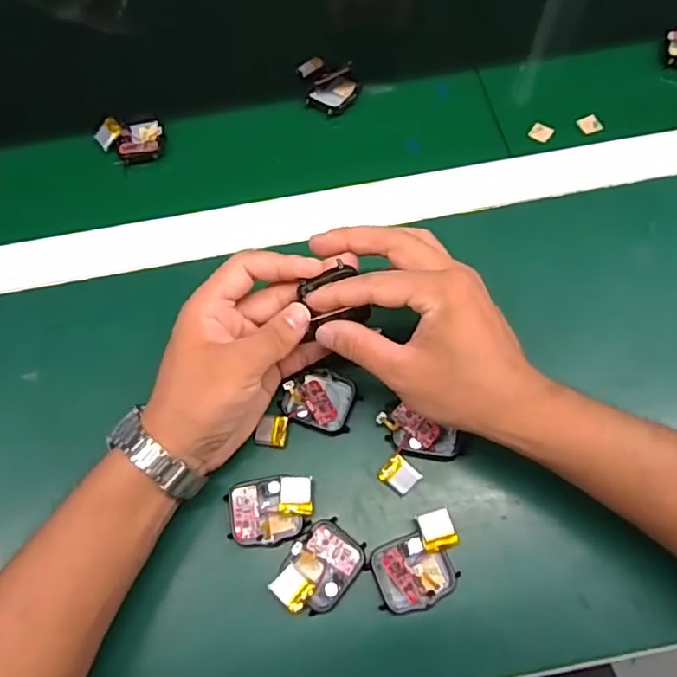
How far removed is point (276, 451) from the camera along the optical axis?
35.9 centimetres

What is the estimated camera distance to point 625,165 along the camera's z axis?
431 mm

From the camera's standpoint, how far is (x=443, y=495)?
34.5 centimetres

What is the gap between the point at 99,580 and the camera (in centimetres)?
28.8

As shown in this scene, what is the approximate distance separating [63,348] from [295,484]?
0.622 feet

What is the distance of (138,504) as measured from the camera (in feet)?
0.970

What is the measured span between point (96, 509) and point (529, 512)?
0.246 m

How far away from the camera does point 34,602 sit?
0.902 ft

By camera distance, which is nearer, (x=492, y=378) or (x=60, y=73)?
(x=492, y=378)

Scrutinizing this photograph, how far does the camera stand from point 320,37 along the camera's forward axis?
100.3cm

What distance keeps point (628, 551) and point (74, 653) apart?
1.002ft

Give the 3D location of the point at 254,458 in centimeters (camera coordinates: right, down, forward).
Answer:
(-5.3, 7.6, 35.6)

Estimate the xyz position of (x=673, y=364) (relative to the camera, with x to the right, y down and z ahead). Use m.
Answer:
(0.222, 0.017, 0.373)

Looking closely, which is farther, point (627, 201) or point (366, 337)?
point (627, 201)

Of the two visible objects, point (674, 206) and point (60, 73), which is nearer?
point (674, 206)

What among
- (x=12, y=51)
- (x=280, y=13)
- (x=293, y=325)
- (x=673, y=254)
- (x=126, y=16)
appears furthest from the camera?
(x=12, y=51)

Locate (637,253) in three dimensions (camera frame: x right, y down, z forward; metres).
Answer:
(0.213, -0.061, 0.402)

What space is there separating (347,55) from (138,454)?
0.945 metres

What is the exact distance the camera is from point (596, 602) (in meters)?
0.321

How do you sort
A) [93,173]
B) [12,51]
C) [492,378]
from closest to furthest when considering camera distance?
[492,378]
[93,173]
[12,51]

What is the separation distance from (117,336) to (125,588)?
0.591 feet

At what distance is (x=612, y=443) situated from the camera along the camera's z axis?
0.282 metres

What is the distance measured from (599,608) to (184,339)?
277 millimetres
